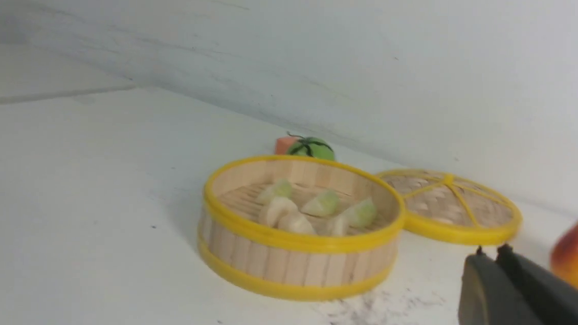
Query: The steamer at pixel <301, 241> is how far from the camera?
Result: 15.1 inches.
Query: The point at <470, 46> is how far from the camera?
Result: 28.1 inches.
Query: The point at <432, 133> is how far from the camera?
Result: 31.1 inches.
